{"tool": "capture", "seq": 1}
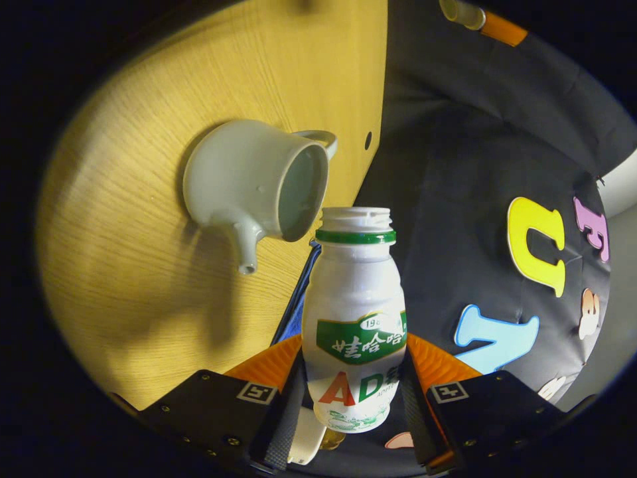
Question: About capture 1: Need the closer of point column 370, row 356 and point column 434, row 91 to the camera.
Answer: point column 370, row 356

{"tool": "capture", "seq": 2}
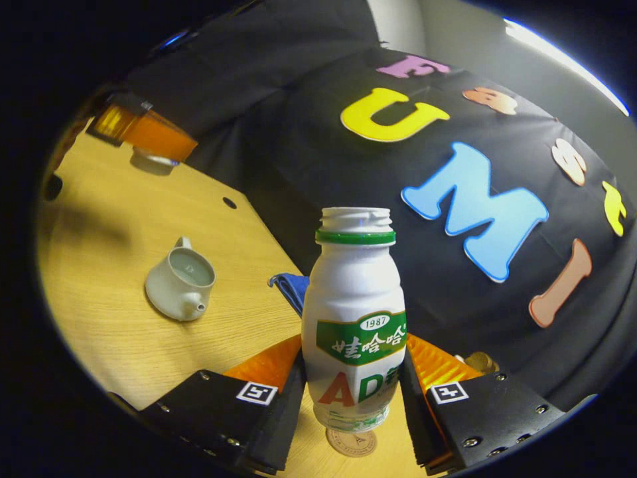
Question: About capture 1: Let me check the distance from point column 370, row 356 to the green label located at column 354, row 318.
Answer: 2.5 cm

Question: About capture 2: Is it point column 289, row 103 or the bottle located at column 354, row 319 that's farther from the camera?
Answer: point column 289, row 103

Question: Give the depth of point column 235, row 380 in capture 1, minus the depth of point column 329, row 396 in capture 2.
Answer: -2.2 cm

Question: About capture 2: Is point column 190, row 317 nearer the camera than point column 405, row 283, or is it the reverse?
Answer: point column 190, row 317

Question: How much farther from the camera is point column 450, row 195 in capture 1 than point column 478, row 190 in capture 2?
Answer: 7.5 cm

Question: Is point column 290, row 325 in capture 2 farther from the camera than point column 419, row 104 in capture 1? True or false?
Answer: false

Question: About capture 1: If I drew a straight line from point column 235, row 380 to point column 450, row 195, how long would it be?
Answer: 60.8 cm

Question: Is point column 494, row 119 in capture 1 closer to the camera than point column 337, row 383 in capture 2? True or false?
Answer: false

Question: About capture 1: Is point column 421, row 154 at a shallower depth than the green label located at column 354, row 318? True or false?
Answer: false

